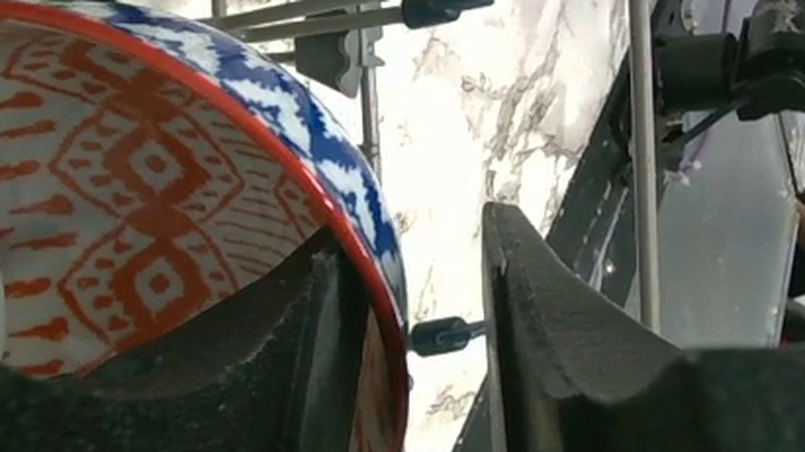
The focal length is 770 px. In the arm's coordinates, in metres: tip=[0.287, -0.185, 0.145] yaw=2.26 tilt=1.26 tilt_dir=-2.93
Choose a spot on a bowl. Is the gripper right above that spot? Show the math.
Bowl: at (140, 163)
Spot straight below the gripper: (63, 225)
Error right in the picture: about -0.030 m (measured in the arm's xy plane; from this camera angle, the point appears right of the landing spot)
Error up in the picture: about 0.012 m
Picture right, in the arm's axes = (cos(yaw), sin(yaw)) = (cos(2.26), sin(2.26)) = (-0.636, 0.772)
Picture up, in the arm's axes = (-sin(yaw), cos(yaw)) = (-0.772, -0.636)
Move = error right * picture right + error up * picture up = -0.030 * (-0.636, 0.772) + 0.012 * (-0.772, -0.636) = (0.010, -0.031) m
Goal = tip + move = (0.287, -0.185) + (0.010, -0.031) = (0.297, -0.216) m
Length of the move = sqrt(0.010^2 + (-0.031)^2) = 0.033 m
Lined up (within 0.02 m)? 0.033 >= 0.02, so no
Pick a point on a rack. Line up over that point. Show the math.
Rack: at (288, 26)
Spot straight below the gripper: (63, 225)
Error right in the picture: about 0.025 m
Error up in the picture: about 0.054 m
Picture right, in the arm's axes = (cos(yaw), sin(yaw)) = (cos(2.26), sin(2.26)) = (-0.636, 0.772)
Picture up, in the arm's axes = (-sin(yaw), cos(yaw)) = (-0.772, -0.636)
Move = error right * picture right + error up * picture up = 0.025 * (-0.636, 0.772) + 0.054 * (-0.772, -0.636) = (-0.058, -0.015) m
Goal = tip + move = (0.287, -0.185) + (-0.058, -0.015) = (0.229, -0.200) m
Length of the move = sqrt((-0.058)^2 + (-0.015)^2) = 0.060 m
Already lined up (within 0.02 m)? 0.060 >= 0.02, so no
